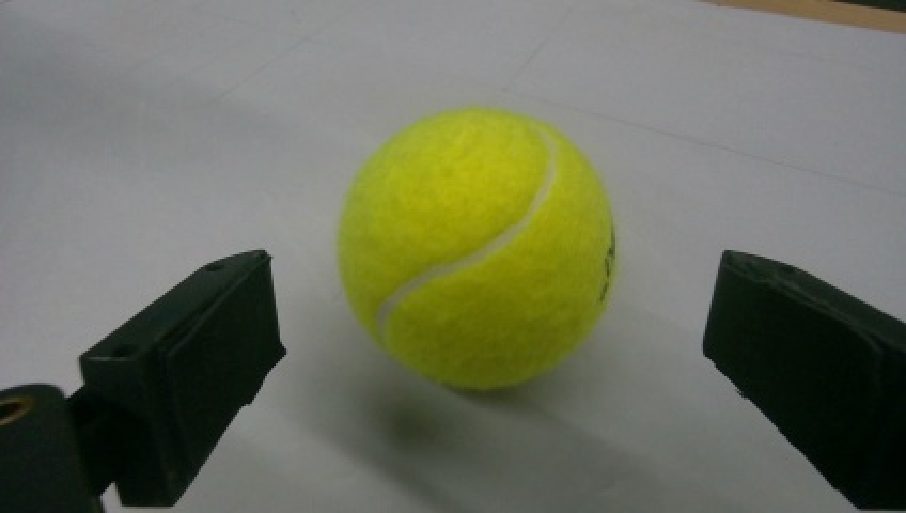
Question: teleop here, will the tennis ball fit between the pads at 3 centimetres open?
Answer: no

